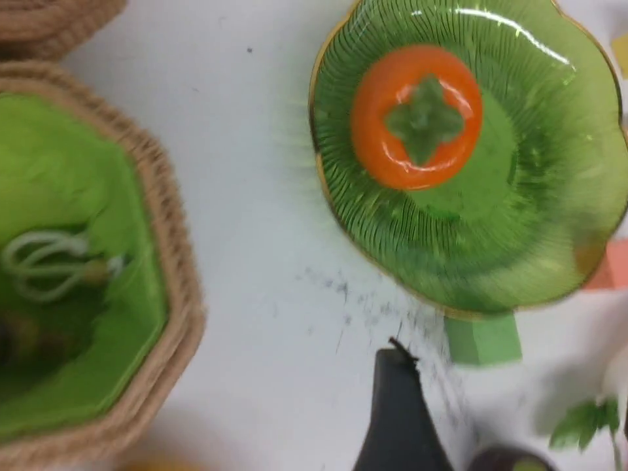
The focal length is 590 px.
the spot at pixel [453, 144] range from camera - 38.7 cm.
distance camera to the spot at pixel [346, 180] - 42.4 cm.
estimated depth of the spot at pixel [375, 428] - 8.5 cm.
straight-line distance the spot at pixel [264, 87] to the spot at pixel [420, 27] - 12.6 cm.
camera-to-spot at pixel [449, 65] distance - 39.4 cm.
